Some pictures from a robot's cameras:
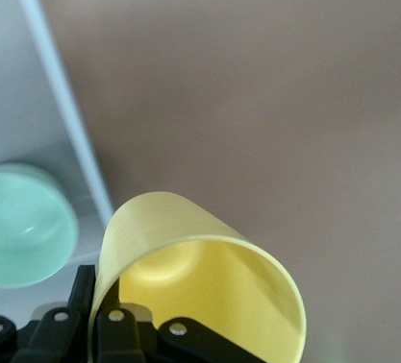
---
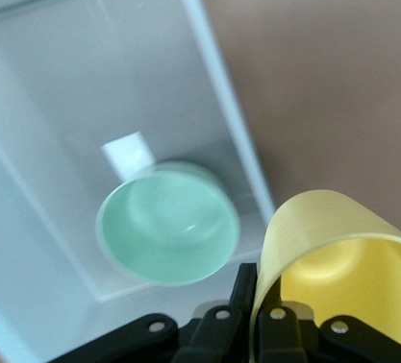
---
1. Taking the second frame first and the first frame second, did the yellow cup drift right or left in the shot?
left
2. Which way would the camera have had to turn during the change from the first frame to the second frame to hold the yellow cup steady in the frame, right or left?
right
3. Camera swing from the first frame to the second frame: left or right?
left
